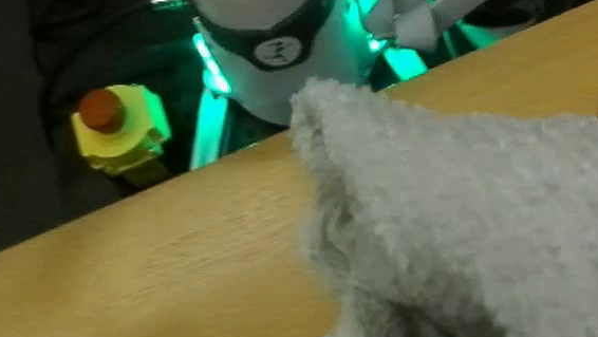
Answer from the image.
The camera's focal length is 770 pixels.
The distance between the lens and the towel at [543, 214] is 0.125 m.
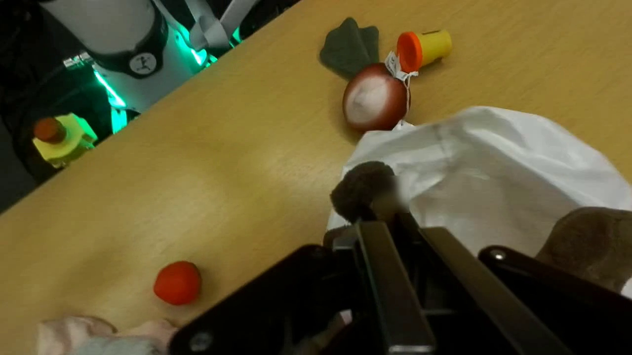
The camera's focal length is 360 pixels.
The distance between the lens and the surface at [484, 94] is 0.470 m.
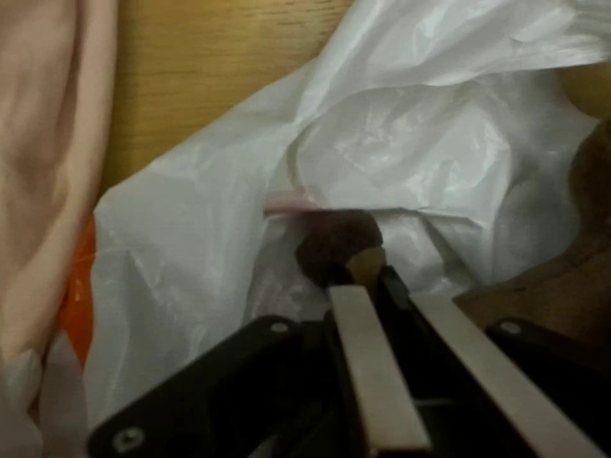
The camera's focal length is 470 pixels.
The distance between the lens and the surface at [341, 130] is 0.174 m.
